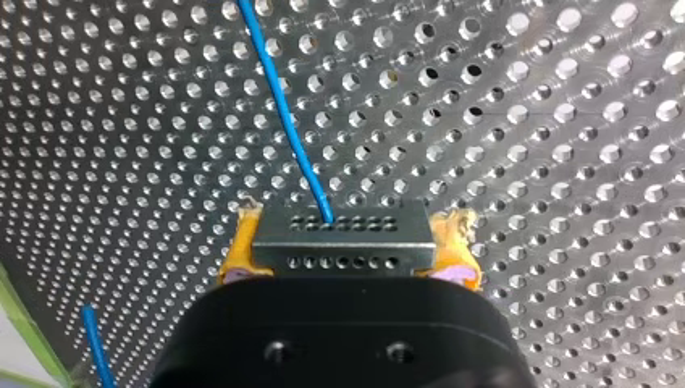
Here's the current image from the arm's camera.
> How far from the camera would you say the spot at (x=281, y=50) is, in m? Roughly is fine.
0.25
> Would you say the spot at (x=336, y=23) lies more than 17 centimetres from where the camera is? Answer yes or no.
yes
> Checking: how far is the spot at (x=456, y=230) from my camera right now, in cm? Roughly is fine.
13
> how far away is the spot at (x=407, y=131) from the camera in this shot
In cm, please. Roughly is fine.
25
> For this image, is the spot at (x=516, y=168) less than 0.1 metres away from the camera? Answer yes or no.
no
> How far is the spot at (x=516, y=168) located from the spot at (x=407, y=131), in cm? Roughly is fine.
6
